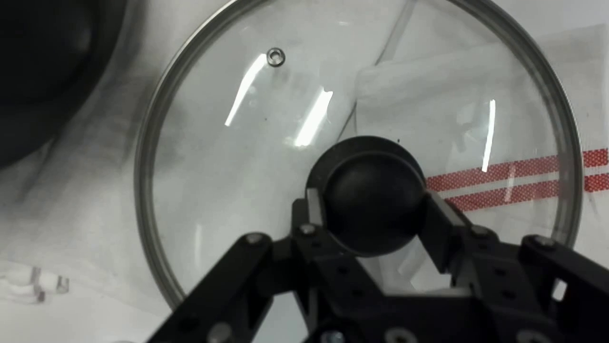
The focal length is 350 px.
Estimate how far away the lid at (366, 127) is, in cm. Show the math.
True size: about 24.7 cm
Edges: (136, 163), (565, 97)
Size in the image = sqrt((565 - 136)^2 + (163 - 97)^2) = 434 px
Distance from the camera = focal length * true size / size in the image = 350 * 24.7 / 434 = 19.9 cm
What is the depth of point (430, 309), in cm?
9.2
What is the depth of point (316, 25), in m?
0.20
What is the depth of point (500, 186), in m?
0.21
